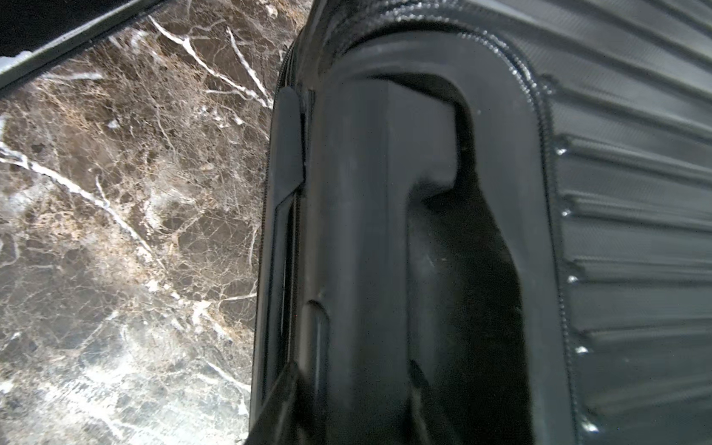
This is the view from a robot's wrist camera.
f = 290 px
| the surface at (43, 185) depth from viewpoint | 22.2 centimetres |
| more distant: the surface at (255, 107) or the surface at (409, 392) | the surface at (255, 107) |
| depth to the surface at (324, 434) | 7.4 centimetres |
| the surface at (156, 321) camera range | 23.6 centimetres |
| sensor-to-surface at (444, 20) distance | 8.4 centimetres |
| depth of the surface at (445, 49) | 8.3 centimetres |
